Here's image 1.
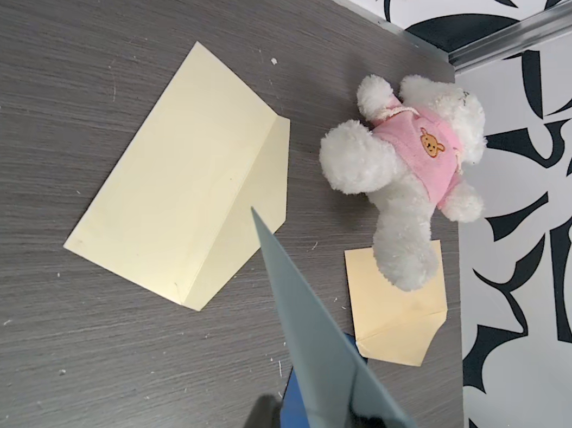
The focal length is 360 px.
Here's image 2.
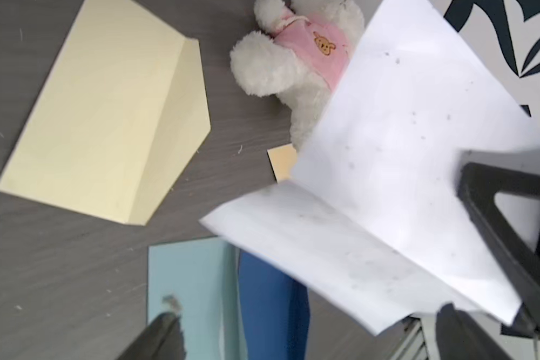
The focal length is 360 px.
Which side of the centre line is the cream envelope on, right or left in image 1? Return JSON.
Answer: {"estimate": "left"}
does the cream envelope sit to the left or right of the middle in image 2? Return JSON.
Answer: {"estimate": "left"}
